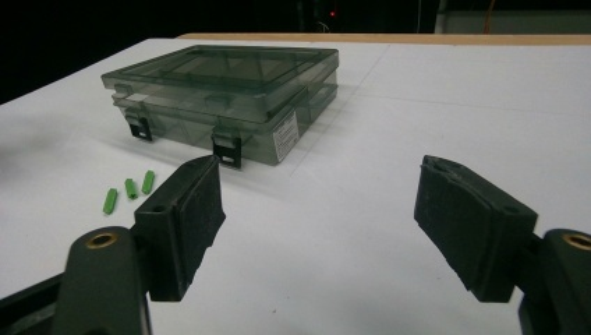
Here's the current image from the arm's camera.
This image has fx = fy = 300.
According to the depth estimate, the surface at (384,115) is 0.280 metres from the camera.
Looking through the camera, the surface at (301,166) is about 0.240 metres away.
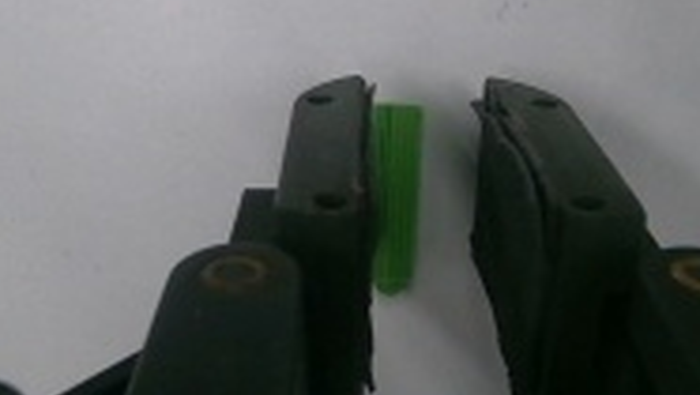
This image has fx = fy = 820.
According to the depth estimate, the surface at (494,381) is 0.113 metres from the camera.
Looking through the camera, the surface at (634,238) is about 0.071 metres away.
